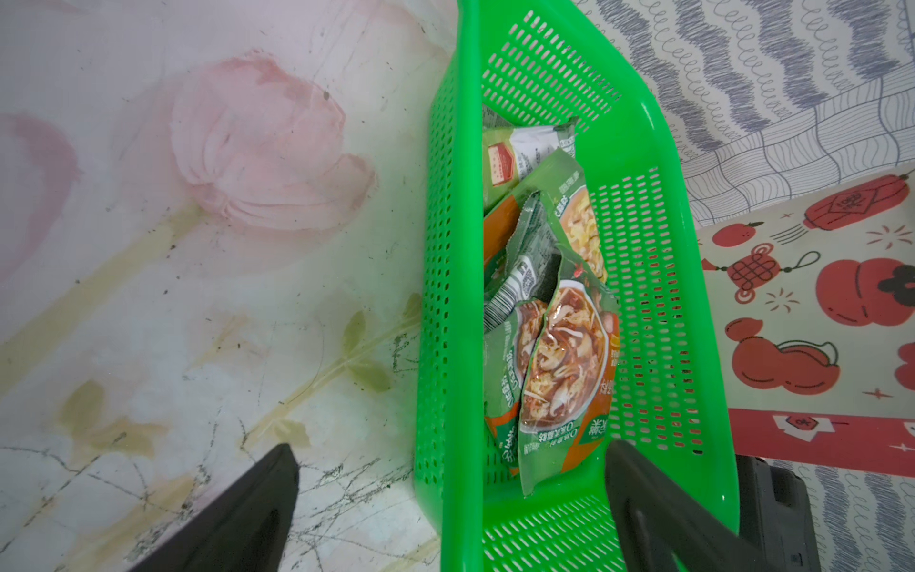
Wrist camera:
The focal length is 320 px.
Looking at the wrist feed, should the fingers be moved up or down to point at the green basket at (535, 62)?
up
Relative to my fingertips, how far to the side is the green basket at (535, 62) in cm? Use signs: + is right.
6.9
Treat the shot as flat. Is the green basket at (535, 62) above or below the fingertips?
above
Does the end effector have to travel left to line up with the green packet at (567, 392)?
no
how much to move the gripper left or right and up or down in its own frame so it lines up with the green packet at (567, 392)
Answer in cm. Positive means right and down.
8.1, 8.0
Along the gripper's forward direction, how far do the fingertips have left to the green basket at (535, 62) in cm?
24.9
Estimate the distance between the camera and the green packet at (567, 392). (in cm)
22.5
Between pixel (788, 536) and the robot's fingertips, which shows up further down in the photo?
pixel (788, 536)
